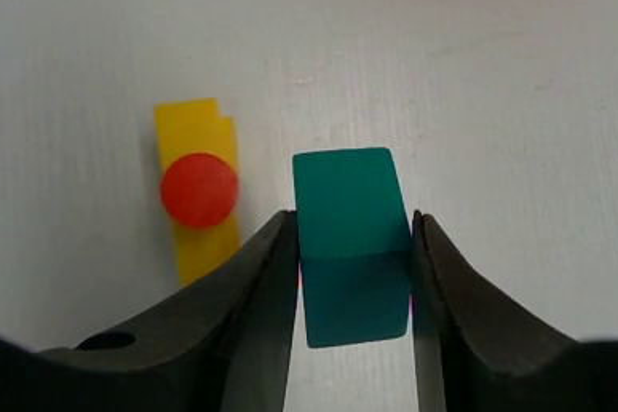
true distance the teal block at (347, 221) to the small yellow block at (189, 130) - 13 cm
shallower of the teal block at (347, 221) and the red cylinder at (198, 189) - the teal block
